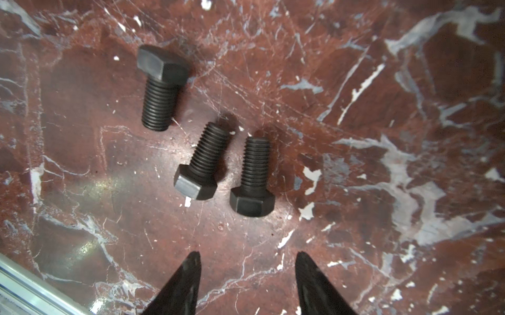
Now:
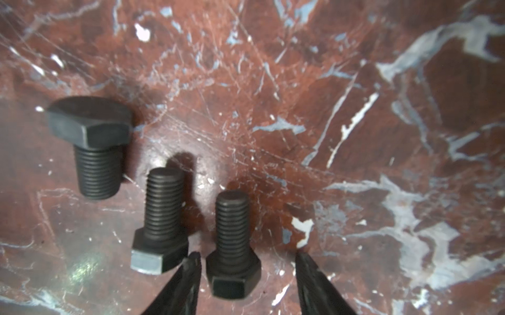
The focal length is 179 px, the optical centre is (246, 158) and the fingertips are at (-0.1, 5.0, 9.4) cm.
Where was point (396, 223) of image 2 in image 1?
[391, 179]
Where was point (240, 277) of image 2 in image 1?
[259, 199]
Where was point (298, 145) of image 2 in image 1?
[316, 103]
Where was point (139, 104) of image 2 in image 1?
[194, 59]
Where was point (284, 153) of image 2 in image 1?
[304, 109]
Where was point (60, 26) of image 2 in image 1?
out of view
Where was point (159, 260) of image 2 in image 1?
[197, 189]
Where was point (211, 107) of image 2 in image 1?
[250, 66]
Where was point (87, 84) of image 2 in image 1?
[157, 40]
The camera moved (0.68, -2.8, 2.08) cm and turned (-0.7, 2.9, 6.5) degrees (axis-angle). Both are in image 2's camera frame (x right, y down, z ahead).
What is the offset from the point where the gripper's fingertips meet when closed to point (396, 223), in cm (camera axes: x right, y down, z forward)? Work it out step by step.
In image 1: (391, 179)
Lens distortion: small
Corrected for the turn = (391, 179) rotated by (0.7, -2.9, -6.5) degrees = (378, 161)
Parallax in y = 161 - 223 = -62 px
Pixels from centre = 161 - 158 = 3 px
Depth = (focal length * move down - pixels from centre * move ahead) / parallax = (179 * (-2.8) - 3 * 2.08) / (-62) = (-501.2 - 6.24) / (-62) = -507.44 / (-62) = 8.2 cm
Right of the camera: about 6.9 cm
Down from the camera: about 2.8 cm
Offset = (right, down, depth) - fingertips = (6.9, 2.8, 8.2) - (-0.1, 5.0, 9.4) = (7.0, -2.2, -1.2) cm
If I closed now, would that point be between the fingertips? no
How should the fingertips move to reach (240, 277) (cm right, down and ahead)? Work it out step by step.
In image 1: (259, 199)
Lens distortion: small
Corrected for the turn = (259, 199) rotated by (0.7, -2.9, -6.5) degrees = (254, 195)
Parallax in y = 195 - 277 = -82 px
Pixels from centre = 195 - 158 = 37 px
Depth = (focal length * move down - pixels from centre * move ahead) / parallax = (179 * (-2.8) - 37 * 2.08) / (-82) = (-501.2 - 76.96) / (-82) = -578.16 / (-82) = 7.1 cm
Right of the camera: about -0.3 cm
Down from the camera: about 4.4 cm
Offset = (right, down, depth) - fingertips = (-0.3, 4.4, 7.1) - (-0.1, 5.0, 9.4) = (-0.2, -0.6, -2.3) cm
If I closed now, would that point be between the fingertips? maybe
